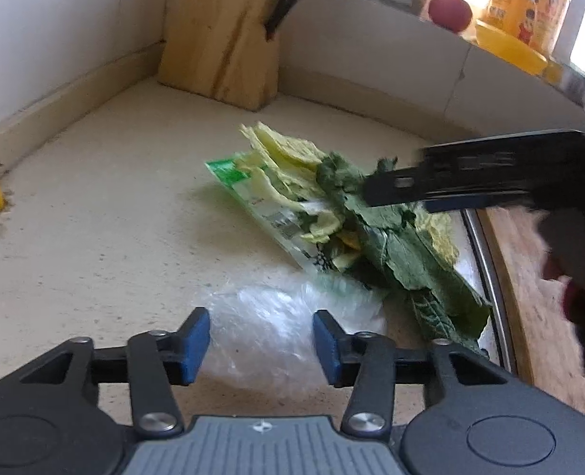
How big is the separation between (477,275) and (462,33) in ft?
1.234

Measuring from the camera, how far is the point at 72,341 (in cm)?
8.2

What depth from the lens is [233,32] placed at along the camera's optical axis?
0.360 m

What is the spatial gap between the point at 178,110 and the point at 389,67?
0.979ft

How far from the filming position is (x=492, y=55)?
0.408 metres

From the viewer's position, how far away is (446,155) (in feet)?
0.510

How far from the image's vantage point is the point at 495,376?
0.074 metres

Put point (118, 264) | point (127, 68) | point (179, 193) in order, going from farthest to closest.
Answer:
1. point (127, 68)
2. point (179, 193)
3. point (118, 264)

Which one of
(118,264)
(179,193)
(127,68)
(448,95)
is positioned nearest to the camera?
(118,264)

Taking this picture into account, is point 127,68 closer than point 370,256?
No

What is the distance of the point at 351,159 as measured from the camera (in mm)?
384

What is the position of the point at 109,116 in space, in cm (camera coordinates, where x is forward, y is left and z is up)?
(33.7, 19.8, 13.3)

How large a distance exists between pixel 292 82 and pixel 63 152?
32.9 cm

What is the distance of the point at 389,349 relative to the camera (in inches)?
3.70

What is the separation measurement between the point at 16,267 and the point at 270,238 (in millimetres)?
181

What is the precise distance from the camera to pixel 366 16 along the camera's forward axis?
0.416 m

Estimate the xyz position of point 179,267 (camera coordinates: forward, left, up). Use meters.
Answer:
(0.220, 0.072, -0.019)

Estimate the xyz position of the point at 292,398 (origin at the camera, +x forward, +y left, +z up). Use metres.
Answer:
(0.163, -0.001, -0.079)

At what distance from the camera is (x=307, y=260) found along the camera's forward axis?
0.803 feet

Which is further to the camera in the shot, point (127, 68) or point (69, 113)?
point (127, 68)

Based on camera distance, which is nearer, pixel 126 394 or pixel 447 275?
pixel 126 394

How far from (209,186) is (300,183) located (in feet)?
0.251

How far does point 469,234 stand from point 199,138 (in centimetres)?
29.2
